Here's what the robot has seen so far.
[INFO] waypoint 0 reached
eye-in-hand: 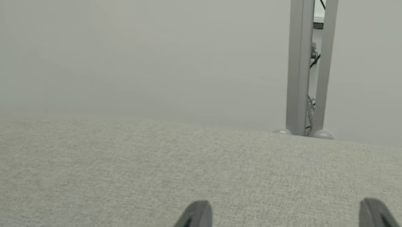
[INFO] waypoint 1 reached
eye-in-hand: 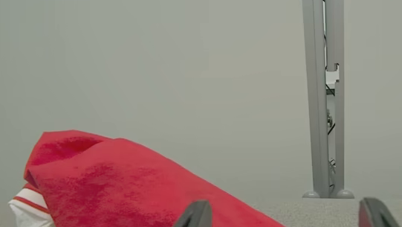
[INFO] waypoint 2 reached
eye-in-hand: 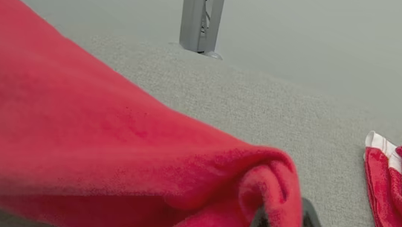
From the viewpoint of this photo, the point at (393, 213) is 24.3cm away.
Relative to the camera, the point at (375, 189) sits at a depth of 26.3cm.
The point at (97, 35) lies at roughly 41.1cm from the camera.
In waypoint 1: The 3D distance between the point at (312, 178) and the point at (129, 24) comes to 47.5cm.
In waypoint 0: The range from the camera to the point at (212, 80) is 65.2cm.
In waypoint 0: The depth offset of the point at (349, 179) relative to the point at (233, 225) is 4.5cm.
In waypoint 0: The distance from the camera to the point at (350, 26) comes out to 55.2cm.
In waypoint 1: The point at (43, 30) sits 87.2cm from the camera.
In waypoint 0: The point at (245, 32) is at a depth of 60.4cm.
